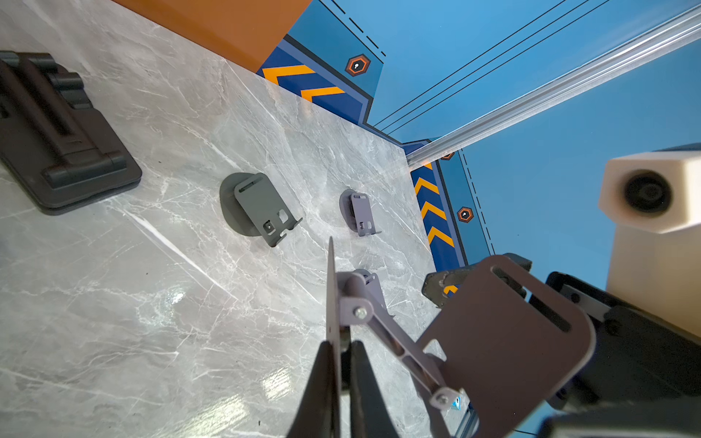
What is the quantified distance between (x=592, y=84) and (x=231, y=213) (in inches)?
31.79

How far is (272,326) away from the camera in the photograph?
0.300 meters

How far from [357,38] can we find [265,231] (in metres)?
0.319

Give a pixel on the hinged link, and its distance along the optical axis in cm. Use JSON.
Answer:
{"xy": [394, 345], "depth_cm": 9.7}

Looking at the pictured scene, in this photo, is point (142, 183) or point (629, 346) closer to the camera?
point (629, 346)

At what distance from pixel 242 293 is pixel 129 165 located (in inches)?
6.34

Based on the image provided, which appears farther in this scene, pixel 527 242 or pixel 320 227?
pixel 527 242

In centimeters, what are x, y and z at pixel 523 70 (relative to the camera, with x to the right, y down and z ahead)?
(39.8, -29.9, 53.8)

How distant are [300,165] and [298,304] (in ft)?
0.688

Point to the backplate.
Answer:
[504, 341]

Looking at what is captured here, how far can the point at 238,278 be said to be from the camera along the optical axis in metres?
0.285

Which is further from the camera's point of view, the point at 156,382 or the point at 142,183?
the point at 142,183

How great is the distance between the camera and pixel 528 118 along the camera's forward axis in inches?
25.69

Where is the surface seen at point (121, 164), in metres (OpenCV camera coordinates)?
(-0.190, -0.041, 0.211)

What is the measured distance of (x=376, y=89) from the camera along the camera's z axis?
1.675 ft

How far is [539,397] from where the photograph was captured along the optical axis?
0.092 m

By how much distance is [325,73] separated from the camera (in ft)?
1.458

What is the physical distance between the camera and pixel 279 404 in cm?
28.0

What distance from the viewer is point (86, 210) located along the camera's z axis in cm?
20.6
